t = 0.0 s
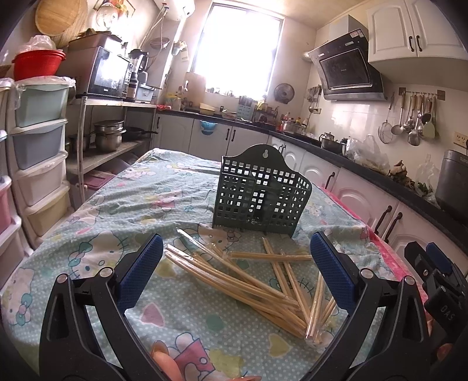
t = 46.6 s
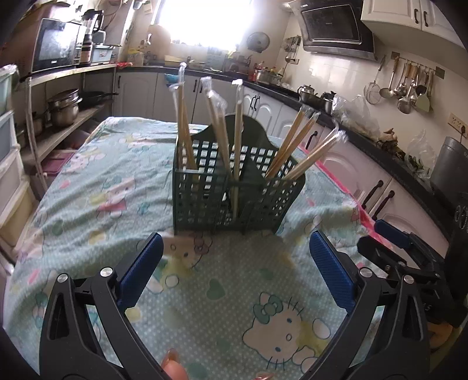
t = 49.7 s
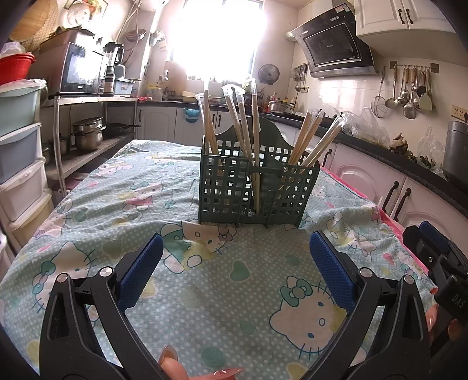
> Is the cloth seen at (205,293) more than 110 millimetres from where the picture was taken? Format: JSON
{"result": true}
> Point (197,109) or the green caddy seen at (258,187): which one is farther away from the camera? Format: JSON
{"result": "point (197,109)"}
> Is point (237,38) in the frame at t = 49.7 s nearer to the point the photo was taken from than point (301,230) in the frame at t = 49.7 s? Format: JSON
{"result": false}
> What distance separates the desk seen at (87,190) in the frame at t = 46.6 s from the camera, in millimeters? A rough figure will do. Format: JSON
{"result_mm": 251}
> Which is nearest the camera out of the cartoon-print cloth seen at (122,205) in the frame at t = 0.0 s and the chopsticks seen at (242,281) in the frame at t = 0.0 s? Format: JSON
{"result": "chopsticks"}
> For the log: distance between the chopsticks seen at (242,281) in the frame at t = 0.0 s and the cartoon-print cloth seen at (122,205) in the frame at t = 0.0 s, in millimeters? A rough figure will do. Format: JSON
{"result_mm": 268}
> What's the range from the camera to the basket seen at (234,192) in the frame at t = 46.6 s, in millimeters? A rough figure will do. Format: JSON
{"result_mm": 232}
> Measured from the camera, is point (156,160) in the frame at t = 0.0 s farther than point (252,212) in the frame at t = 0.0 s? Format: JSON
{"result": true}
